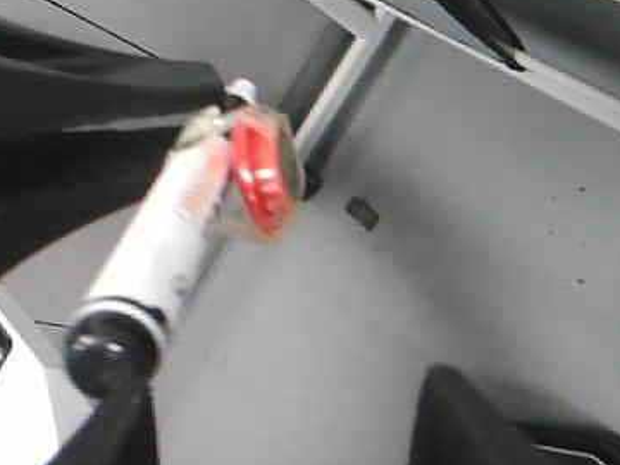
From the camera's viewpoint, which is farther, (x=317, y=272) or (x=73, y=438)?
(x=317, y=272)

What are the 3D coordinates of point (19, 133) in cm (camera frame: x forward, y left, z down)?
(19.0, 6.6, -2.2)

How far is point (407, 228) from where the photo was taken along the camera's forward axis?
47.45 inches

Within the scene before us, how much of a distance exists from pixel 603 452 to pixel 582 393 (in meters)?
0.09

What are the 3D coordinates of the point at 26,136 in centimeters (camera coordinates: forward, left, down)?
(19.8, 6.7, -2.3)

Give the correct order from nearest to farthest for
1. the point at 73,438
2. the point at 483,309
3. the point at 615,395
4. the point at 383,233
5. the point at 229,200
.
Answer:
1. the point at 73,438
2. the point at 229,200
3. the point at 615,395
4. the point at 483,309
5. the point at 383,233

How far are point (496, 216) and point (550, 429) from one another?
28.1 cm

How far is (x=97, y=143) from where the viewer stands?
0.21 metres

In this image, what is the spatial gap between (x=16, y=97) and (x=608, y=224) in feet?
3.12

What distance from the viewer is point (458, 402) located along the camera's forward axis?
0.332 ft

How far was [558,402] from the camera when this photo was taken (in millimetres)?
1028

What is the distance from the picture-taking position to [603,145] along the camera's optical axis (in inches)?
41.73

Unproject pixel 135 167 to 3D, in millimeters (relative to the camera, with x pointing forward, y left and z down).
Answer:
(209, 44, -16)

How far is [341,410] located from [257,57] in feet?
1.67

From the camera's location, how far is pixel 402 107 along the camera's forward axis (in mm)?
1250

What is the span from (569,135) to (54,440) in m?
0.81

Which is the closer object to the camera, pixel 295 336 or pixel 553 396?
pixel 553 396

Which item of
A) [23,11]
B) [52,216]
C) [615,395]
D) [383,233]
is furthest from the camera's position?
[383,233]

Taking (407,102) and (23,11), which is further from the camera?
(407,102)

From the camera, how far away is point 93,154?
0.686 ft

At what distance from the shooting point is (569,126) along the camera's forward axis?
1091mm

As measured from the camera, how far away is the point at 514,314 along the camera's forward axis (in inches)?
42.70

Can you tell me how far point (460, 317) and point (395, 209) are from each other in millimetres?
191
